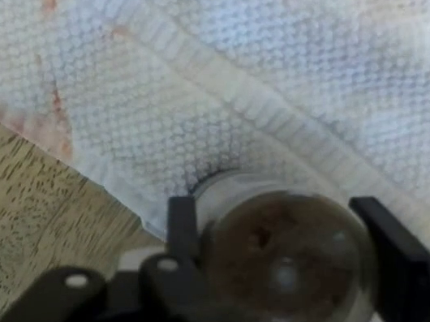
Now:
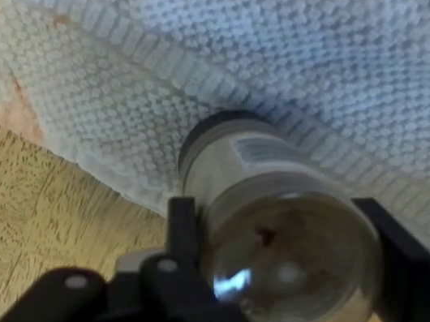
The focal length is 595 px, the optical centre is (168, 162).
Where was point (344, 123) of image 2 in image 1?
[375, 151]
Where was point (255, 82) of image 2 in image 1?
[301, 103]
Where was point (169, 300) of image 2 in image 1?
on the gripper
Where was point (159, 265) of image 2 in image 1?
on the gripper
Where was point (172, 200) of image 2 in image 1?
on the gripper
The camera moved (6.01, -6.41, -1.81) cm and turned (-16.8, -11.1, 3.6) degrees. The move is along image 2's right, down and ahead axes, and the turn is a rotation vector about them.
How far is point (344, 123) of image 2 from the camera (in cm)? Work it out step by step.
Same point in image 1: (375, 151)
Lens distortion: small
With the camera's turn undone = (375, 151) rotated by (16.8, 11.1, -3.6) degrees = (526, -60)
Shift in y = -60 - 123 = -183 px
Pixels from centre = -60 - 162 = -222 px
Depth = (focal length * move down - pixels from centre * move ahead) / shift = (595 * (-6.41) - (-222) * (-1.81)) / (-183) = (-3813.95 - 401.82) / (-183) = -4215.77 / (-183) = 23.0 cm
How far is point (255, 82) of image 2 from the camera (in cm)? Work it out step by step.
Same point in image 1: (301, 103)
Lens distortion: small
With the camera's turn undone = (301, 103) rotated by (16.8, 11.1, -3.6) degrees = (436, -109)
Shift in y = -109 - 82 = -191 px
Pixels from centre = -109 - 162 = -271 px
Depth = (focal length * move down - pixels from centre * move ahead) / shift = (595 * (-6.41) - (-271) * (-1.81)) / (-191) = (-3813.95 - 490.51) / (-191) = -4304.46 / (-191) = 22.5 cm
